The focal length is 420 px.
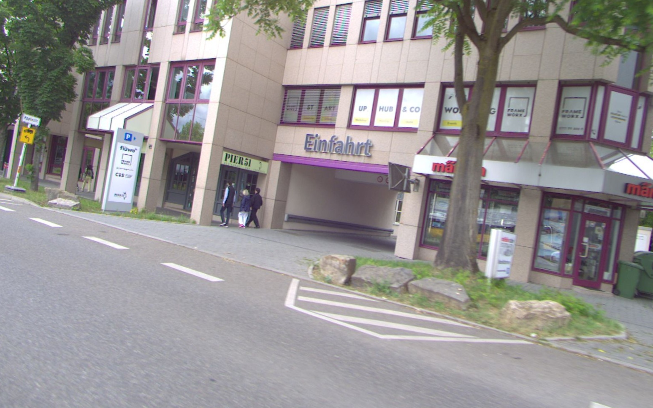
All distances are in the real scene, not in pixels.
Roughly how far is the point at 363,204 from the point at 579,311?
59.0 feet

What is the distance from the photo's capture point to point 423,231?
48.2 ft

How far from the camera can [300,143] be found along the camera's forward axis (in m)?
18.0

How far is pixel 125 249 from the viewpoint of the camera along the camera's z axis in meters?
8.68

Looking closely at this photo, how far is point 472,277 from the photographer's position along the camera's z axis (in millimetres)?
8505

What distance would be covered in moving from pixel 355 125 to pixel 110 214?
9.49m

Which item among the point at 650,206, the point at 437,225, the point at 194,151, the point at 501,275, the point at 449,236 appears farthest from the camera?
the point at 194,151

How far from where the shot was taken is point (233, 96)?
16687 millimetres

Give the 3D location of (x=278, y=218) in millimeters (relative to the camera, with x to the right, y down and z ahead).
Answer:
(-2152, 624, 18956)

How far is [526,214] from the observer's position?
1234 centimetres

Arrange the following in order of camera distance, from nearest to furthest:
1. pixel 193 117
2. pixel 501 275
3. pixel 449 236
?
pixel 501 275 < pixel 449 236 < pixel 193 117

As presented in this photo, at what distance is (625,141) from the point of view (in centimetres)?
1197

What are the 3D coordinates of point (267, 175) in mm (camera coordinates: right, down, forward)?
(-2604, -1222, 18806)

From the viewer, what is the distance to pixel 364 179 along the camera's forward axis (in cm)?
2104

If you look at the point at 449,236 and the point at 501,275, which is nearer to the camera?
the point at 501,275

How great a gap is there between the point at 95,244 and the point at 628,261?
14.9m

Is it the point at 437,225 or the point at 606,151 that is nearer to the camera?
the point at 606,151

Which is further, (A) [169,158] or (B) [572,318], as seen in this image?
(A) [169,158]

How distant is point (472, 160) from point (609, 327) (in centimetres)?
397

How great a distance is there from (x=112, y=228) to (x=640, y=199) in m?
14.0

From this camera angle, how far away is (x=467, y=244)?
884cm

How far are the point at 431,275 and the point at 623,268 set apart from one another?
8.25 m

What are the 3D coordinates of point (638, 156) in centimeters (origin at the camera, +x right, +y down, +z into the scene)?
(919, -135, 1180)
